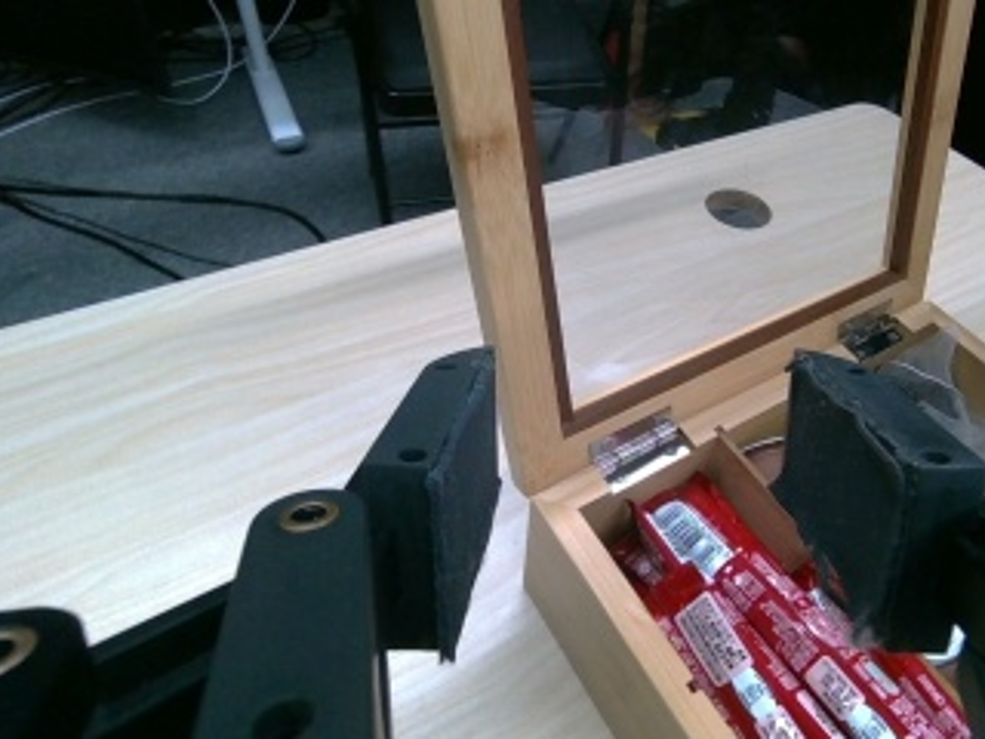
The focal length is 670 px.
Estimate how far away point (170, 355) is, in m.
0.352
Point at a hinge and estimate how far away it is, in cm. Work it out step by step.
Location: (644, 448)
Opposite edges: (626, 428), (652, 473)
Size in pixels = √((652 − 626)² + (473 − 428)²) = 52 px
Actual size ≈ 2.0 cm
Distance from the camera = focal length × actual size / size in pixels = 670 × 2.0 / 52 = 25.8 cm
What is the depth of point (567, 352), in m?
0.230
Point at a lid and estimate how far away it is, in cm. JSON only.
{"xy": [635, 327], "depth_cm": 24.4}
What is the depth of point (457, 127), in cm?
17.4
